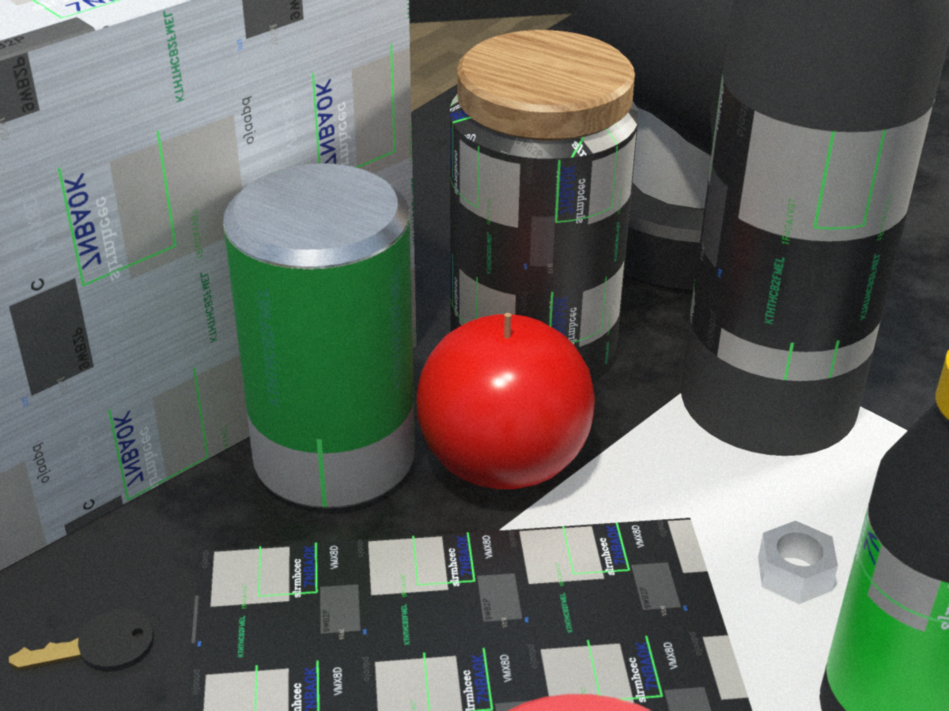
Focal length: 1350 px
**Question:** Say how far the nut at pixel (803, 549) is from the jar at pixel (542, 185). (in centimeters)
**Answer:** 17.0

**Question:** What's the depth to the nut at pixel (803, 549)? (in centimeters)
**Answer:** 50.6

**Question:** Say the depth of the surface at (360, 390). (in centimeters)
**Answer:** 49.3

